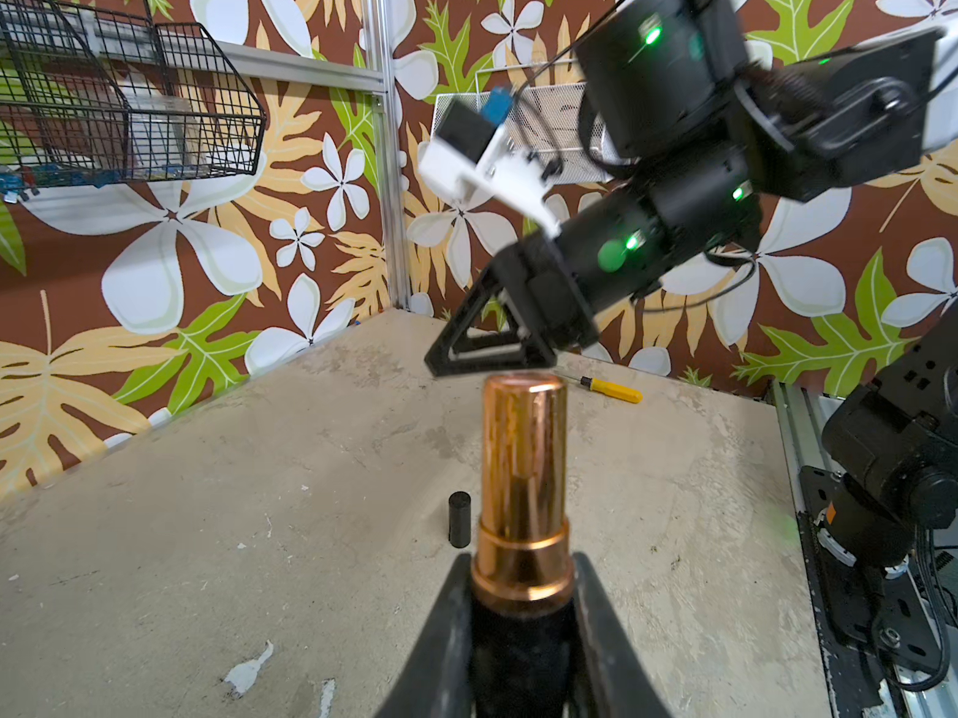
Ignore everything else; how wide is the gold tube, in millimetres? approx. 15 millimetres
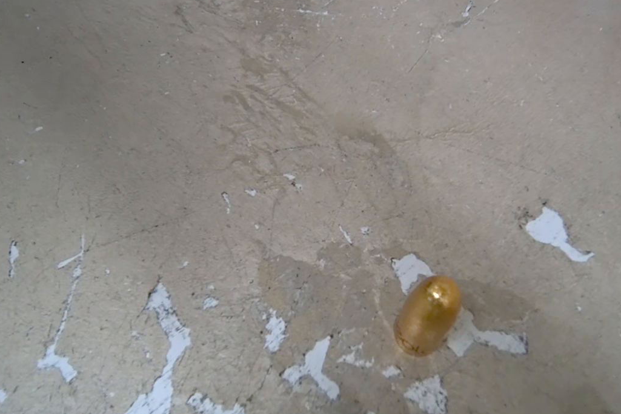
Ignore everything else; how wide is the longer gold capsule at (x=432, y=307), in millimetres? approx. 18 millimetres
